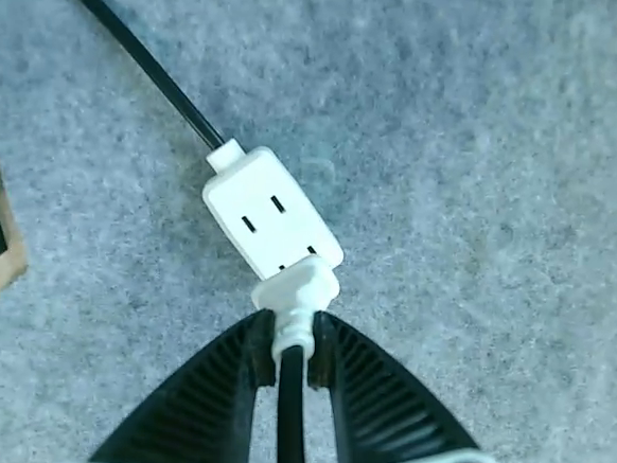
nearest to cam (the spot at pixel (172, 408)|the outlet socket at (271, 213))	the spot at pixel (172, 408)
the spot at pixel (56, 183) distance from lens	16.8 cm
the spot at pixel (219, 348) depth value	10.9 cm
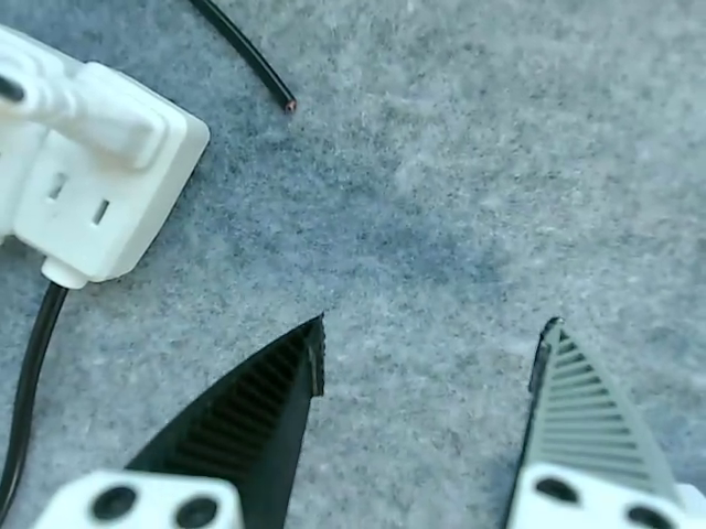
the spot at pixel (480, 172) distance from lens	16.9 cm
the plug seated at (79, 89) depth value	15.2 cm
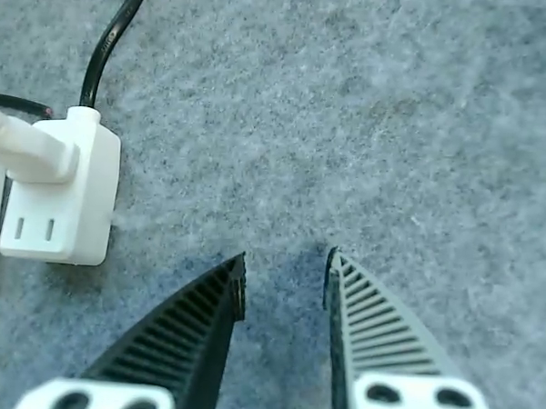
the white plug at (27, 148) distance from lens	15.1 cm
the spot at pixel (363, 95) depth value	17.0 cm
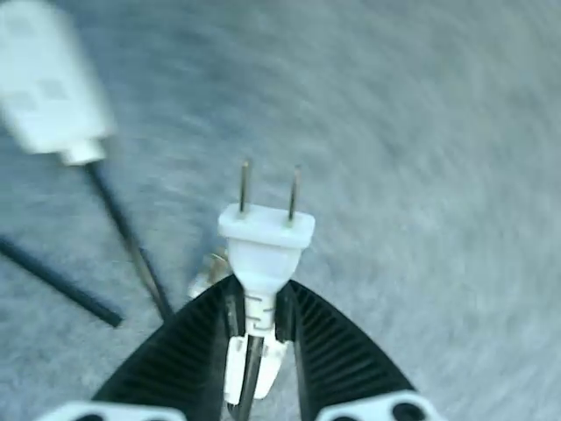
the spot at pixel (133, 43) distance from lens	15.4 cm
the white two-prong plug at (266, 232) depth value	11.1 cm
